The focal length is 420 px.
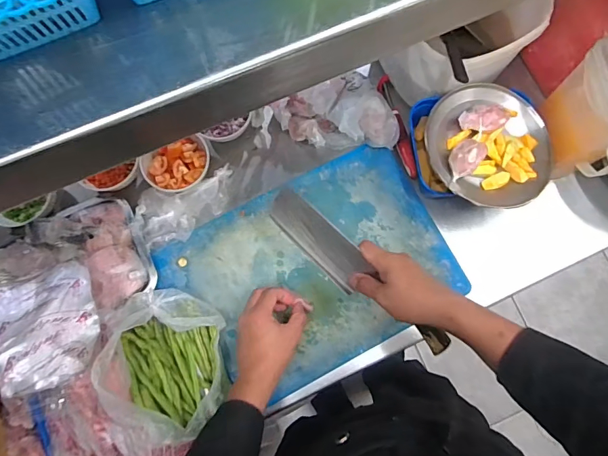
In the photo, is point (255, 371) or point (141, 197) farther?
point (141, 197)

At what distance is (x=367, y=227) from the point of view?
686 mm

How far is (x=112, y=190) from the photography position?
0.71m

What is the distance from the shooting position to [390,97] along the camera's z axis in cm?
75.8

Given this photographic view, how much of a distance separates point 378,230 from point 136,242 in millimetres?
389

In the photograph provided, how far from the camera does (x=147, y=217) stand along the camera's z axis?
2.279 ft

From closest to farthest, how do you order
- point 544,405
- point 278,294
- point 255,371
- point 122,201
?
point 544,405 → point 255,371 → point 278,294 → point 122,201

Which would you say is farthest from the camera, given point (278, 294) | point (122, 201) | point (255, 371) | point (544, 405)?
point (122, 201)

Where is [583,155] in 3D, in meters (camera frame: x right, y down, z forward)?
(0.438, -0.113, 0.644)

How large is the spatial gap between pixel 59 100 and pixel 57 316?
0.36 metres

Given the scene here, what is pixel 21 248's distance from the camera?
649 mm

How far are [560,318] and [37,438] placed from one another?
1.57 metres

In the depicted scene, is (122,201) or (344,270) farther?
(122,201)

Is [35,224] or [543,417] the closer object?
[543,417]

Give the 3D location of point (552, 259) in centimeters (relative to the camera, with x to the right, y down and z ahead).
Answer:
(41.8, 5.3, 69.2)

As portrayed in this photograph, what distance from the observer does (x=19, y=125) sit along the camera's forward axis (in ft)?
0.83

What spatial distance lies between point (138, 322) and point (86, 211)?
8.38 inches

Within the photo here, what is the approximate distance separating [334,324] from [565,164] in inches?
18.07

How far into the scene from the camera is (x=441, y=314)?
0.47 meters

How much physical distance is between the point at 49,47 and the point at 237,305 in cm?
47.0

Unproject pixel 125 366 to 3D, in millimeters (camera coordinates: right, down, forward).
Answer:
(-237, 185, 561)

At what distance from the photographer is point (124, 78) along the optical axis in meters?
0.26

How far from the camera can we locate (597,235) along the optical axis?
70.1 centimetres
